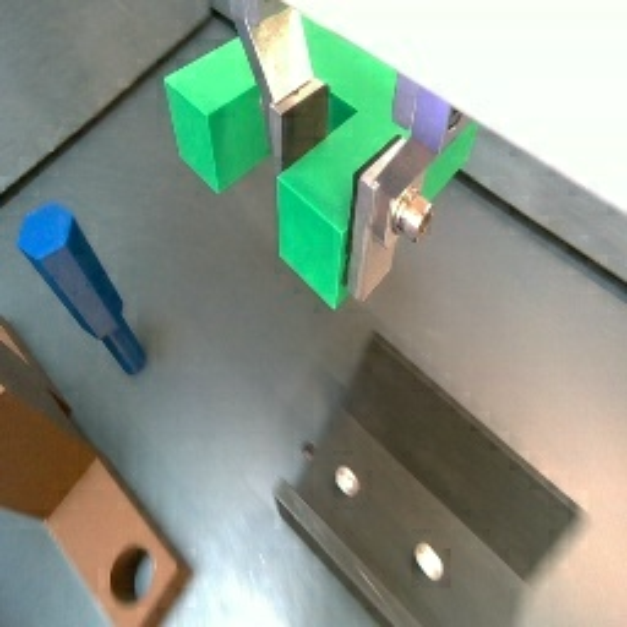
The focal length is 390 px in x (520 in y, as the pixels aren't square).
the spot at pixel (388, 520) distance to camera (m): 0.205
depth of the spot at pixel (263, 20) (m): 0.123
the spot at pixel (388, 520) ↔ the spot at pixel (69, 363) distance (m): 0.207
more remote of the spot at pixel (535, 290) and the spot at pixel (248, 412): spot at pixel (535, 290)
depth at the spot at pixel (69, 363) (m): 0.243
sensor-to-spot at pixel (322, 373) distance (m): 0.243
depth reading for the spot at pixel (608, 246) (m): 0.265
